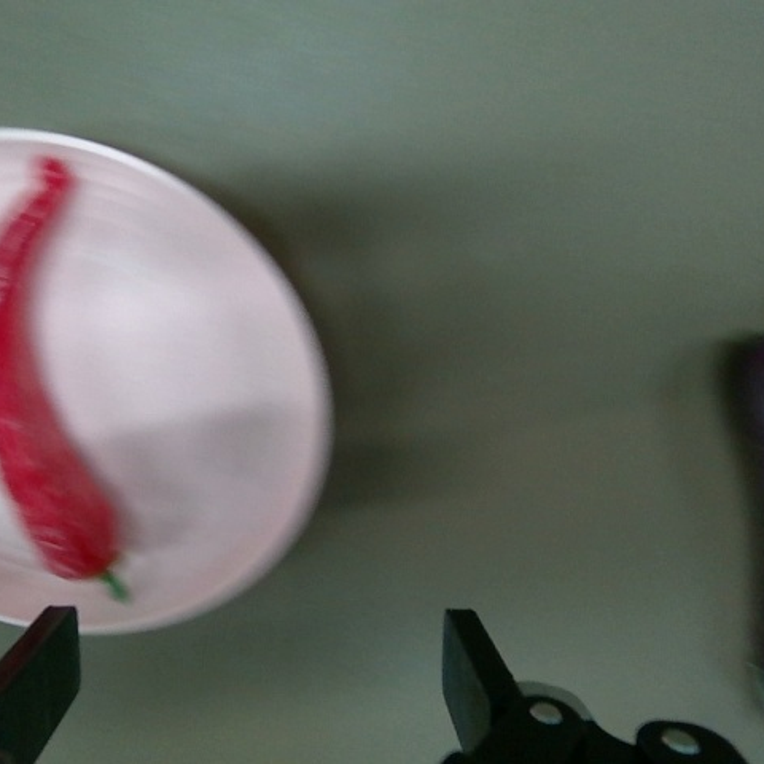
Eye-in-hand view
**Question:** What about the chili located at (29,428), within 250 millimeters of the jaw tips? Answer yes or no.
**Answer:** Yes.

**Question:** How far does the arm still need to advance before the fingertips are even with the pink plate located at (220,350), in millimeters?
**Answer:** Roughly 62 millimeters.

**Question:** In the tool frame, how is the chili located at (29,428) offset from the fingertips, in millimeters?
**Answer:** Measured from the fingertips in the gripper's own frame, the chili located at (29,428) lies 86 millimeters left, 44 millimeters up and 55 millimeters forward.

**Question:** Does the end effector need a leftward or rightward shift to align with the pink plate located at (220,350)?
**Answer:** Left, I think.

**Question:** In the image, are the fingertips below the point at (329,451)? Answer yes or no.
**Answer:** Yes.

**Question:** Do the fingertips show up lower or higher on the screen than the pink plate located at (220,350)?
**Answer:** In the camera image, the fingertips appear lower than the pink plate located at (220,350).

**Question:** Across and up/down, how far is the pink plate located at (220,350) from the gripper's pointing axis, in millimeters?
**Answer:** Move the gripper 19 millimeters left and 71 millimeters up.

